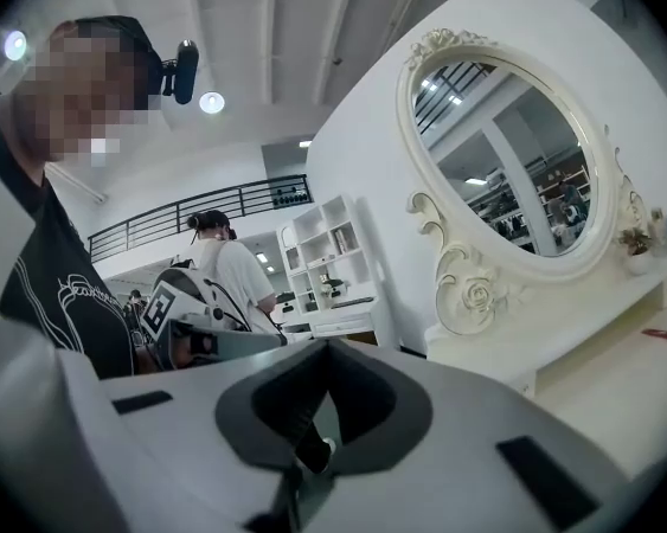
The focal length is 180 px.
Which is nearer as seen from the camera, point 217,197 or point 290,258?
point 290,258

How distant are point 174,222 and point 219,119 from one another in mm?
2892

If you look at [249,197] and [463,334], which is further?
[249,197]

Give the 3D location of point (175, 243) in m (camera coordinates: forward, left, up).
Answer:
(2.968, 3.288, 0.432)

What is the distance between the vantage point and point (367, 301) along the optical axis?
5.834 ft

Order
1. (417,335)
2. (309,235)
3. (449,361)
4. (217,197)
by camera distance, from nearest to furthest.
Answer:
(449,361) < (417,335) < (309,235) < (217,197)

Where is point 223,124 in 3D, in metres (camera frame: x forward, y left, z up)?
(3.280, 2.798, 3.555)

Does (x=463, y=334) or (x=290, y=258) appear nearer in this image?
(x=463, y=334)

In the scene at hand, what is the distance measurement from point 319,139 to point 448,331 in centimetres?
332.5

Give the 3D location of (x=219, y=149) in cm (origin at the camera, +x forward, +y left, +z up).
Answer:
(338.6, 279.2, 282.7)

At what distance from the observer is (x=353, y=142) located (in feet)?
5.994

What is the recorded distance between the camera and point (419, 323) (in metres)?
1.521

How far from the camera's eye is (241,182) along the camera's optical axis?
3.551 metres

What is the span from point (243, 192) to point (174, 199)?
160.0 centimetres

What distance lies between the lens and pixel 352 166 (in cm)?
200.0

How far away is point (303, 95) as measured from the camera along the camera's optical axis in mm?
3557

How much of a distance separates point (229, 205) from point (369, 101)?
3390 millimetres

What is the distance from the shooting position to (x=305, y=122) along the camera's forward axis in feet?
13.007

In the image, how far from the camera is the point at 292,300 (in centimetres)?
257.6

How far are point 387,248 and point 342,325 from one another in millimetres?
871

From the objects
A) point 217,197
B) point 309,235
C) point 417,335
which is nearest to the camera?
point 417,335

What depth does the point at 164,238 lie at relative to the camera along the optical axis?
9.487 ft

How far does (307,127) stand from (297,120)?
344mm
